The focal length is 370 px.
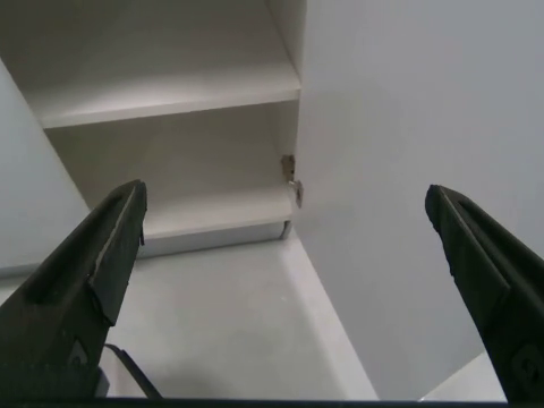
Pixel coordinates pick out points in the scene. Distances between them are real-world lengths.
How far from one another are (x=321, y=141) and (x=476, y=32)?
281 mm

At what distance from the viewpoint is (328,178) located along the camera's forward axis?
0.508 metres

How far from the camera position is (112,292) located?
9.2 cm

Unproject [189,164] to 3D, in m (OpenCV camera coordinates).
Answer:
(-0.175, -0.083, 0.782)

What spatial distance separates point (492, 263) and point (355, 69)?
1.054ft

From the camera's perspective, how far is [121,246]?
0.326 feet

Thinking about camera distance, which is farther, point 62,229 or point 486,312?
point 62,229

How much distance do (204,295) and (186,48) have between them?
0.455 metres

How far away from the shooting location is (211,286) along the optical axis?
746 mm

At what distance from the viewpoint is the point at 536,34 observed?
19.6cm

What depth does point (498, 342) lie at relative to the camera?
0.293ft

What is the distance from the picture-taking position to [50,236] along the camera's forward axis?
2.339 feet

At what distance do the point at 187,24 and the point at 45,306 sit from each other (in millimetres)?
660

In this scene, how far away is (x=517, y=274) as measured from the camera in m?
0.085

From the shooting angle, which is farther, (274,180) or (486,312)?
(274,180)

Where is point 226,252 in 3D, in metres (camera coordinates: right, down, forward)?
(-0.099, 0.102, 0.788)

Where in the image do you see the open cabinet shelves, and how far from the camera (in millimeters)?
(172, 102), 506 millimeters

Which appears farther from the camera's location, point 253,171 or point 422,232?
point 253,171
